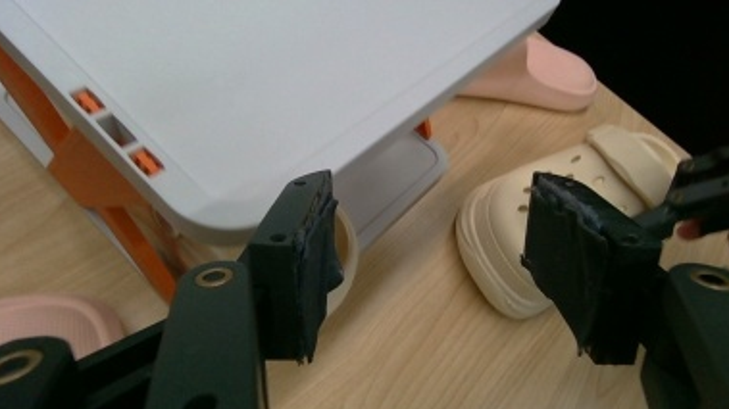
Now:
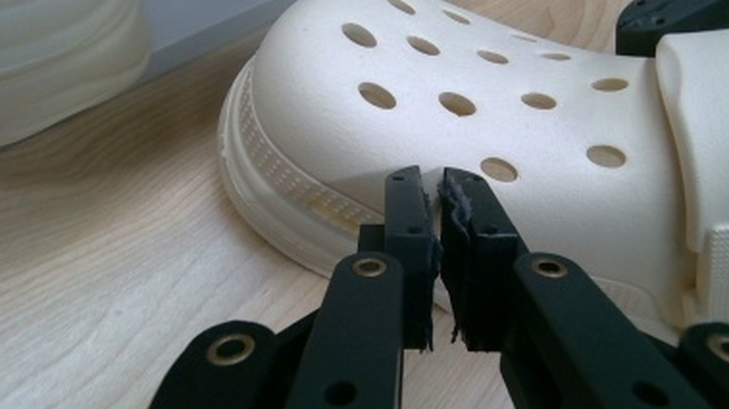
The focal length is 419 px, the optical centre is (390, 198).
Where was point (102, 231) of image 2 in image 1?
[333, 363]
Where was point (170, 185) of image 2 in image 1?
[358, 335]
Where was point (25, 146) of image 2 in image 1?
hidden
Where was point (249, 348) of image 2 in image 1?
on the gripper
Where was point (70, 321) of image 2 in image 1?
out of view
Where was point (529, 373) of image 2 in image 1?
on the gripper
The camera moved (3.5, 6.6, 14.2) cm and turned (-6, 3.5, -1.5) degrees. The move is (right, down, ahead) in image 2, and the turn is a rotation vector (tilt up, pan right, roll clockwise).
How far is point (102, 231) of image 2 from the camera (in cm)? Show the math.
In image 1: (333, 363)
Lens distortion: small
Corrected for the turn = (333, 363) rotated by (6, -3.5, 1.5) degrees = (305, 314)
Disparity in x = 305 - 102 = 203 px
Pixels from centre = 305 - 390 = -85 px
Depth = (focal length × move right - pixels from centre × move ahead) / disparity = (419 × 3.5 - (-85) × 14.2) / 203 = (1466.5 - (-1207)) / 203 = 2673.5 / 203 = 13.2 cm
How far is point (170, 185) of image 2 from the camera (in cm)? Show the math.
In image 1: (358, 335)
Lens distortion: small
Corrected for the turn = (358, 335) rotated by (6, -3.5, 1.5) degrees = (330, 287)
Disparity in x = 330 - 170 = 160 px
Pixels from centre = 330 - 390 = -60 px
Depth = (focal length × move right - pixels from centre × move ahead) / disparity = (419 × 3.5 - (-60) × 14.2) / 160 = (1466.5 - (-852)) / 160 = 2318.5 / 160 = 14.5 cm
